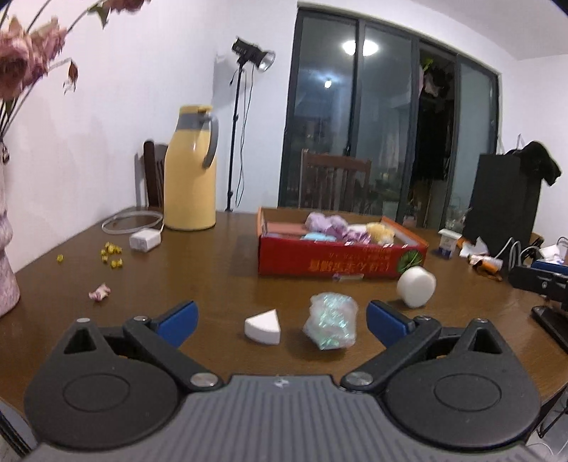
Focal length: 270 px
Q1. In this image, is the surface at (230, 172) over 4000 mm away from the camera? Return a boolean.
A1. False

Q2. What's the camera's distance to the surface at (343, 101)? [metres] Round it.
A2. 2.05

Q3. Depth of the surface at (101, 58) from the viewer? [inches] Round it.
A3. 18

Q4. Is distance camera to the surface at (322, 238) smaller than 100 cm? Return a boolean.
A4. True

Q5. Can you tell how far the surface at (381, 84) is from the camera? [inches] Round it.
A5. 78

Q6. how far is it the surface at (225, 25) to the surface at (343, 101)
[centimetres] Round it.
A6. 122

